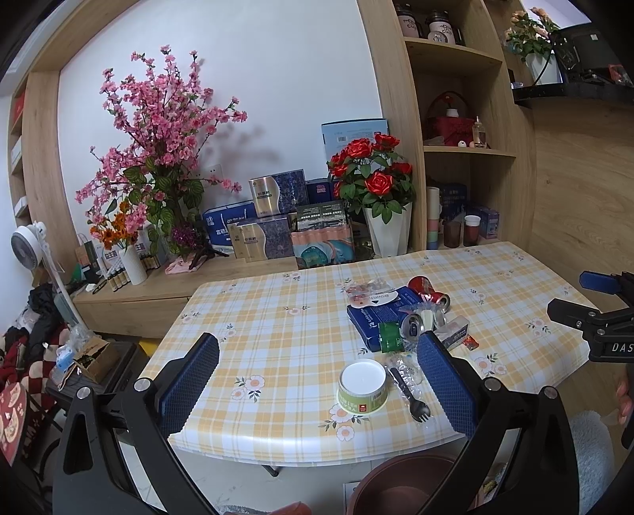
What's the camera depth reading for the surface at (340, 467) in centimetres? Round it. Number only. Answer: 58
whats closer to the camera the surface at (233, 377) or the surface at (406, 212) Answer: surface at (233, 377)
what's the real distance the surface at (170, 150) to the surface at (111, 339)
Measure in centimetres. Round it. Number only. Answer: 117
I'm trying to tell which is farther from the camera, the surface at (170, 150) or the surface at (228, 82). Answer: surface at (228, 82)
